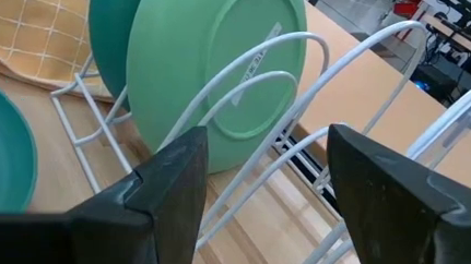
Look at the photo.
Does the smooth light-green round plate at x=222, y=1 lie left or right of the jaws? -> left
To point directly at the smooth light-green round plate at x=222, y=1, which way does the arm need to shift in the wrist camera view, upward or downward? -> up
What's the approach-axis offset to the smooth light-green round plate at x=222, y=1 from the fingertips? Use metres. -> 0.200 metres
